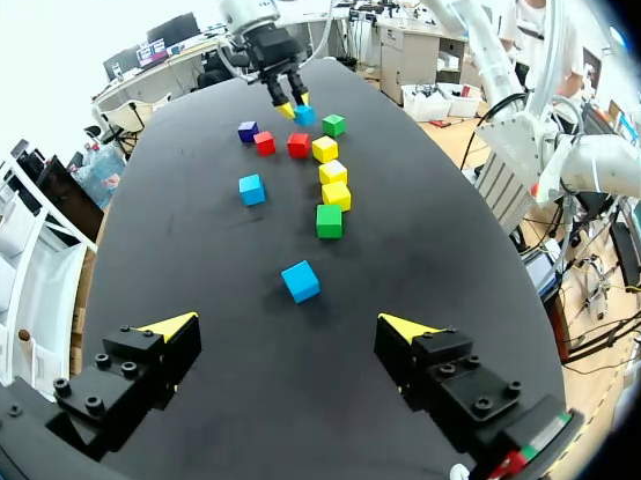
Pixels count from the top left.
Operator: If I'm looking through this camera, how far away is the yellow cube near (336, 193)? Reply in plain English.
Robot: Relative to the camera, the yellow cube near (336, 193) sits at a depth of 307 mm.
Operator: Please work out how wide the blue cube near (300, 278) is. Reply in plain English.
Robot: The span of the blue cube near (300, 278) from edge to edge is 31 mm.
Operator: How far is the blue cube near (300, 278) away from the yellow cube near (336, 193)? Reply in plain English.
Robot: distance from the blue cube near (300, 278) to the yellow cube near (336, 193) is roughly 122 mm
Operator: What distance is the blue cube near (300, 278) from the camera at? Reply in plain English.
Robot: Seen from the camera, the blue cube near (300, 278) lies at a depth of 250 mm.
